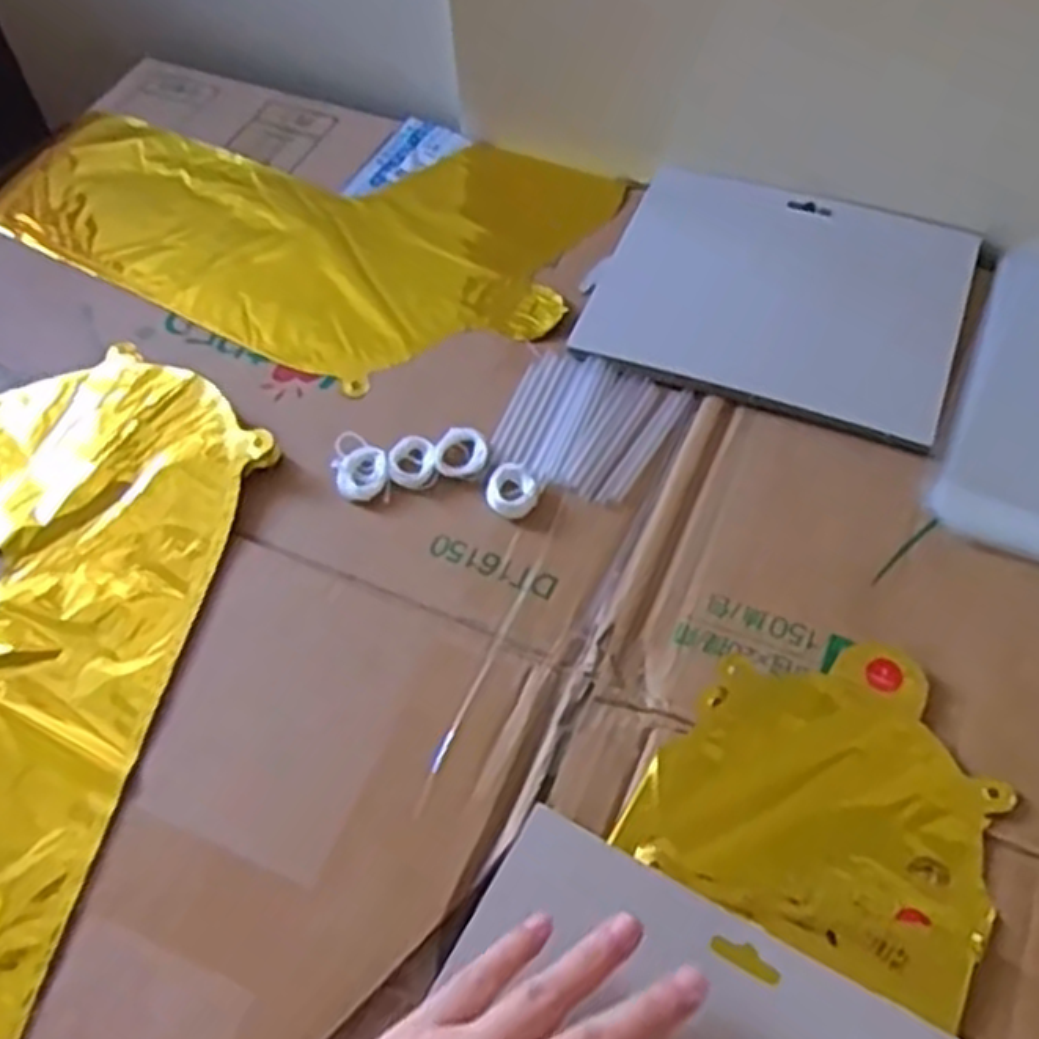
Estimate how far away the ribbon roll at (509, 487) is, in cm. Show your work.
Edge pixels: (512, 461), (512, 521)
Real size ≈ 2.9 cm
Size in the image = 521 − 461 = 60 px
Focal length ≈ 1060 px
Distance = focal length × real size / size in the image = 1060 × 2.9 / 60 = 51.2 cm
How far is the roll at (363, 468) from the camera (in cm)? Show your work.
Edge pixels: (350, 432), (350, 502)
Real size ≈ 3.5 cm
Size in the image = 502 − 432 = 70 px
Distance = focal length × real size / size in the image = 1060 × 3.5 / 70 = 53.0 cm
